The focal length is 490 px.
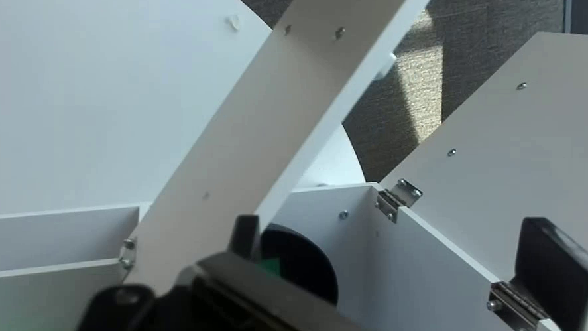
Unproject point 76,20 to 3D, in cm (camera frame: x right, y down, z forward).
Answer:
(-21.5, -14.4, 48.4)

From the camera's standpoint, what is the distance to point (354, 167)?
0.594 meters

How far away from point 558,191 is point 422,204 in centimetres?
13.3

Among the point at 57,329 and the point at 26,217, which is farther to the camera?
the point at 26,217

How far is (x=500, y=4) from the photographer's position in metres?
1.414

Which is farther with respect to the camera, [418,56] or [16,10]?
[418,56]

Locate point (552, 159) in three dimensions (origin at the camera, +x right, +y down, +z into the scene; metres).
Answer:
(0.221, -0.005, 0.414)

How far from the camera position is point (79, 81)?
1.642 ft

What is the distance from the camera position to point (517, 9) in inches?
56.48

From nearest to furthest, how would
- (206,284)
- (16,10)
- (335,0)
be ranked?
(206,284), (335,0), (16,10)

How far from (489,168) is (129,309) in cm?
42.2

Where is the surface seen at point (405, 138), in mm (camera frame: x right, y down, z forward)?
(339, -83, 1478)

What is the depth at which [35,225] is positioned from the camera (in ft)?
1.568

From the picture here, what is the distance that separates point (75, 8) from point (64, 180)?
7.01 inches

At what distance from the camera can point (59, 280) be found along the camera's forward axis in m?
0.334

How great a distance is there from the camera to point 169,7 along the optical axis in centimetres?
50.0

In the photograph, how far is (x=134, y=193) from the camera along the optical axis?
1.790 feet

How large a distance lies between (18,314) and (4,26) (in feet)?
0.943

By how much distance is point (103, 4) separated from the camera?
485 millimetres

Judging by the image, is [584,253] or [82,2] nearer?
[584,253]

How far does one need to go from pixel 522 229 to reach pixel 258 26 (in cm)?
42.3

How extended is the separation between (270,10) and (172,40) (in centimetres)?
78.9

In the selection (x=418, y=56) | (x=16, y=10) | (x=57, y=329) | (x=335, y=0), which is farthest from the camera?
(x=418, y=56)
